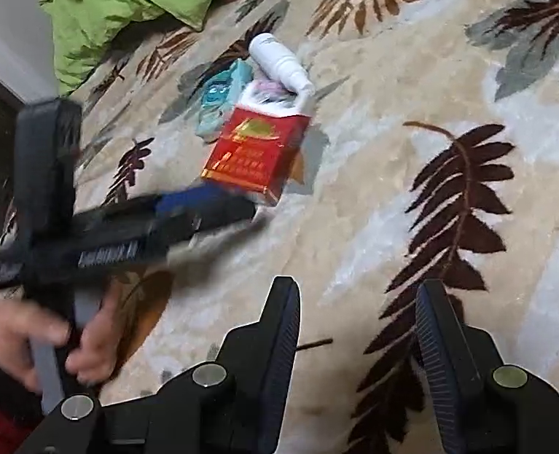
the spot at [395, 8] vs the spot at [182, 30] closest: The spot at [395, 8]
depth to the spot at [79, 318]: 27.3 centimetres
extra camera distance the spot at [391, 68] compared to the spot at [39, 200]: 6.8 centimetres
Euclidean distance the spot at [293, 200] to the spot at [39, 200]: 16.4 centimetres
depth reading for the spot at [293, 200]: 29.9 centimetres
